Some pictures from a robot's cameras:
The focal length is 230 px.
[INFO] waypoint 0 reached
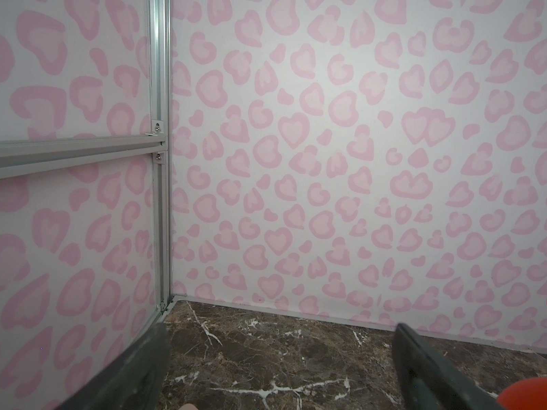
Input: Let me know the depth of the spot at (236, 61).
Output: Roughly 19.7in.
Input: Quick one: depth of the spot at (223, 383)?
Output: Roughly 17.5in.
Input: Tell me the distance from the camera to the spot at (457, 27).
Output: Roughly 18.4in.
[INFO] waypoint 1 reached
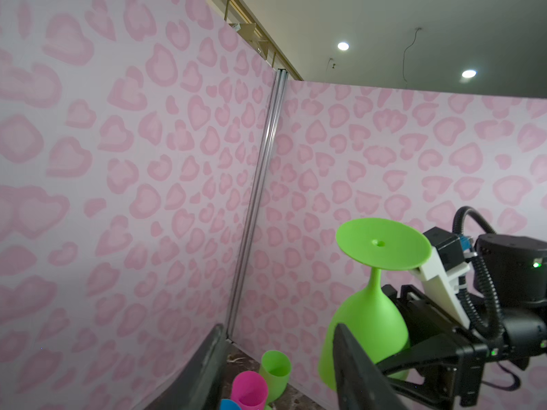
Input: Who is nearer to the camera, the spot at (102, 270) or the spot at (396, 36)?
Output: The spot at (102, 270).
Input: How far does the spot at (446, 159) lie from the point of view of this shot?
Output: Roughly 24.4in.
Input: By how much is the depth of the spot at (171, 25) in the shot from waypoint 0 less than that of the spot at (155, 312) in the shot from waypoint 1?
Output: 4.5in.
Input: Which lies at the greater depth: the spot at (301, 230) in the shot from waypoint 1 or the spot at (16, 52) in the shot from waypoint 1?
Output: The spot at (301, 230) in the shot from waypoint 1.
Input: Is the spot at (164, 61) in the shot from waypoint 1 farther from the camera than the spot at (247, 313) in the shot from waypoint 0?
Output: No.
